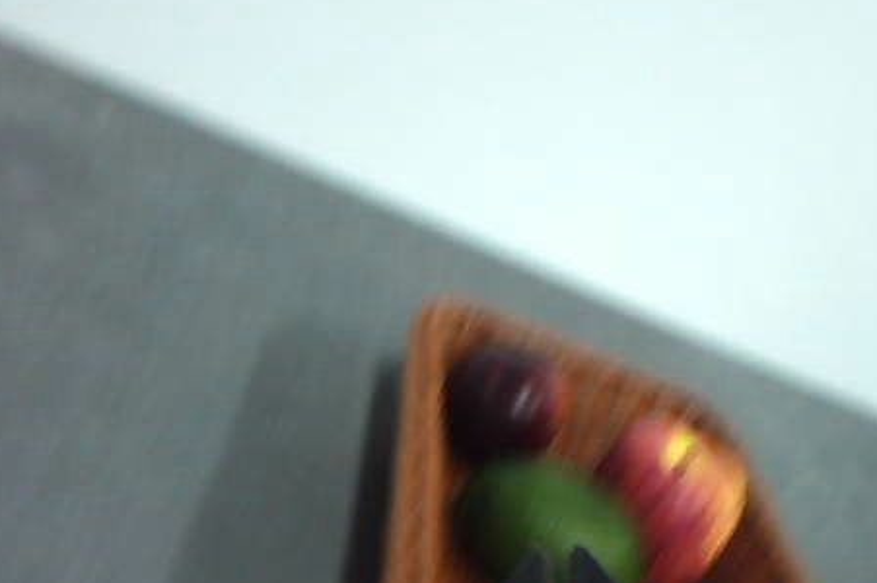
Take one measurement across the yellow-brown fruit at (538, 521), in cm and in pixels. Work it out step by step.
Actual size ≈ 7.4 cm
Opposite edges: (460, 515), (636, 530)
Size in pixels = √((636 − 460)² + (530 − 515)²) = 177 px
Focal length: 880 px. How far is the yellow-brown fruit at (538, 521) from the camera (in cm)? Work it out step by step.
Distance from the camera = focal length × actual size / size in pixels = 880 × 7.4 / 177 = 36.8 cm
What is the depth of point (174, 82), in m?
0.664
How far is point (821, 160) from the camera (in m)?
0.760
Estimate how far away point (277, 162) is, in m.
0.692
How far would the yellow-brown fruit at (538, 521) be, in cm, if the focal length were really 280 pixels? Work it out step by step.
Distance from the camera = focal length × actual size / size in pixels = 280 × 7.4 / 177 = 11.7 cm
